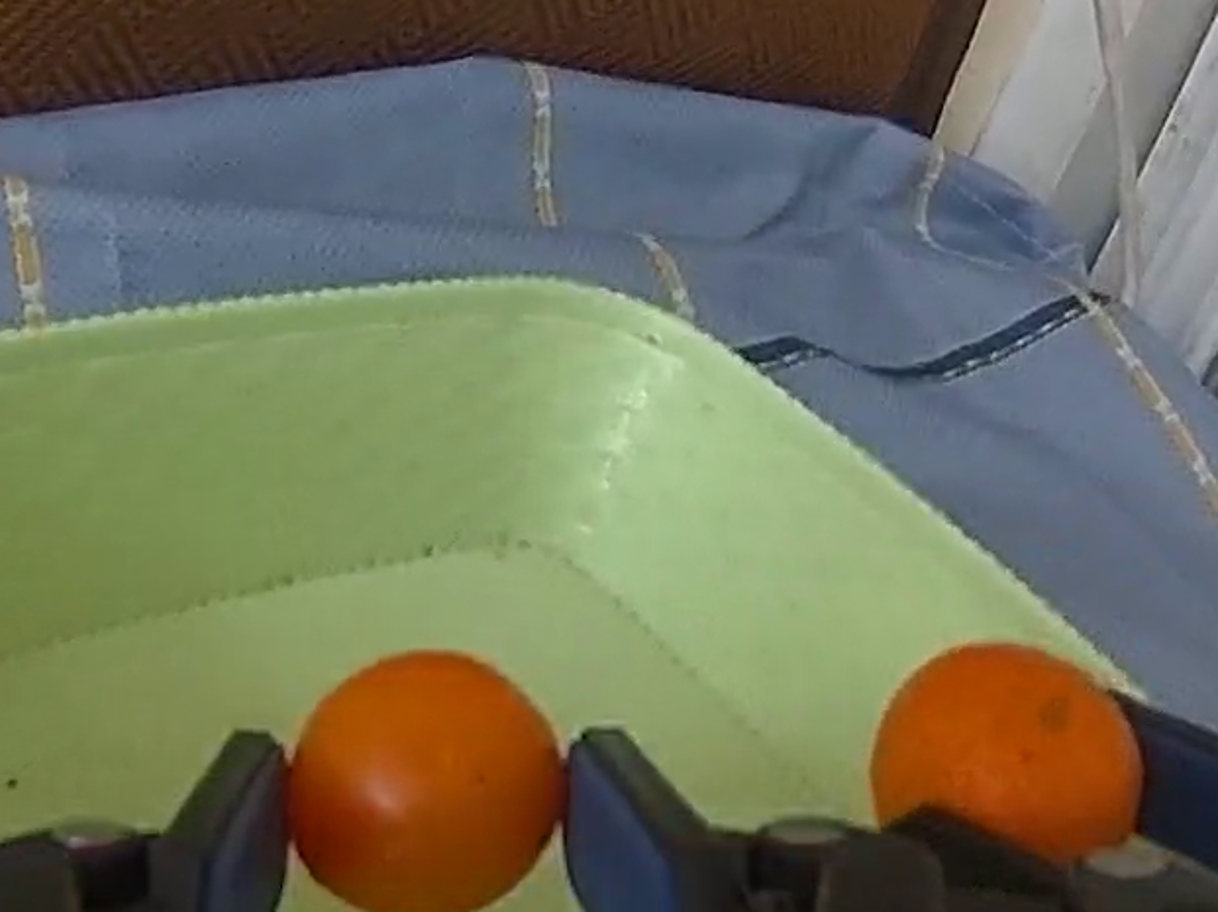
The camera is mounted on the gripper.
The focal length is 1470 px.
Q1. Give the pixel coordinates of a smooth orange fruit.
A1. (426,785)

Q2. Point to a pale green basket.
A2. (212,371)

